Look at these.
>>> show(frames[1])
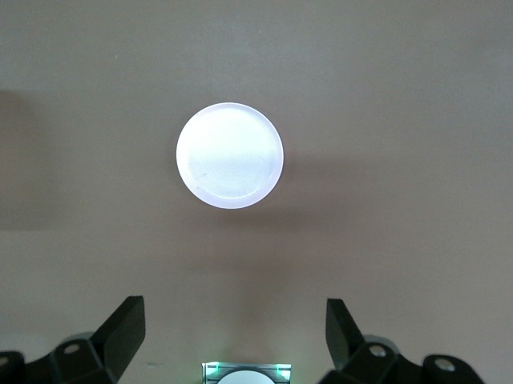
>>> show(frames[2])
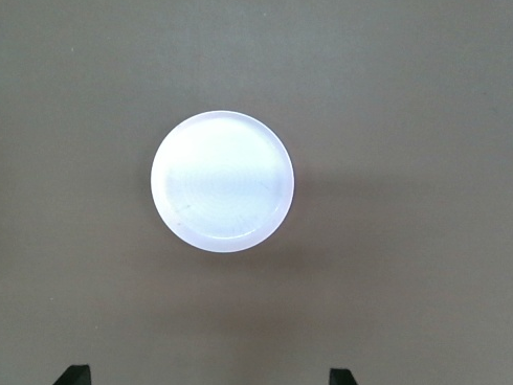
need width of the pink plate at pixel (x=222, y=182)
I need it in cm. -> The real-world width of the pink plate at pixel (x=222, y=182) is close to 18.7 cm.
